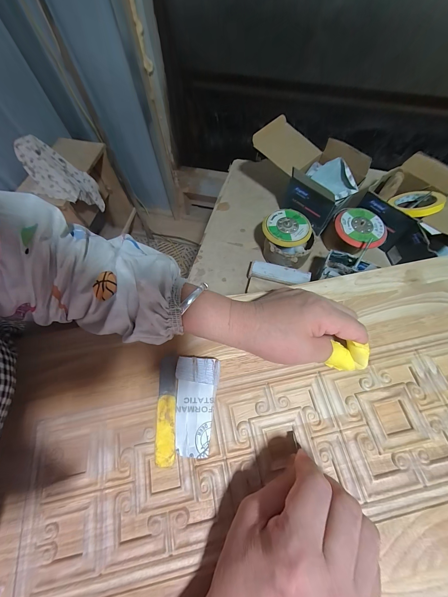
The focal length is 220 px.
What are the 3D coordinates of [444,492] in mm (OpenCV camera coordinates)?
(197, 174, 201)

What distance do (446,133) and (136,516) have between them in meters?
1.923

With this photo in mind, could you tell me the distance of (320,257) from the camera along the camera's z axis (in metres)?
0.594

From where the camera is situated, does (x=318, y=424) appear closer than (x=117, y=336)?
Yes

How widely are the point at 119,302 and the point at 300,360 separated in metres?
0.173

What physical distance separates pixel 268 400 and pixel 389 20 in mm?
1309

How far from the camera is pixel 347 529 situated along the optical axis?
142 millimetres

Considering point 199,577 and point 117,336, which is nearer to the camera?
point 199,577

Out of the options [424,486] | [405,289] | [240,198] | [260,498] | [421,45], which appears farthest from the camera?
[421,45]

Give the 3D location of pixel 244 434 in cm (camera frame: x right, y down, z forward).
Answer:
(2.1, 13.5, 22.3)

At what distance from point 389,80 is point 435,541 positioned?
1511mm

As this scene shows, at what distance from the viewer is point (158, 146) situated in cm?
113.1

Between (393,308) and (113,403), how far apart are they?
0.339 m

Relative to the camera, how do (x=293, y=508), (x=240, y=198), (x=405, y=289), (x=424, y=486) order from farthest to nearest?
(x=240, y=198), (x=405, y=289), (x=424, y=486), (x=293, y=508)

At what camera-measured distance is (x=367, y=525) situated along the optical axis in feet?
0.495

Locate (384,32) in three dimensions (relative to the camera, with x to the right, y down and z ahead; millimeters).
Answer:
(580, -964, 815)

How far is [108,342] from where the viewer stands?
262mm

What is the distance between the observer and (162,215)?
1573mm

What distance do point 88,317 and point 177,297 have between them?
0.096 m

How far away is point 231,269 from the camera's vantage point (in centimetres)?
58.5

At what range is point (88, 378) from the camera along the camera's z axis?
0.807 feet

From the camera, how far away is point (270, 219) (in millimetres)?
540

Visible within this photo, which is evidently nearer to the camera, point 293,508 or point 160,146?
point 293,508
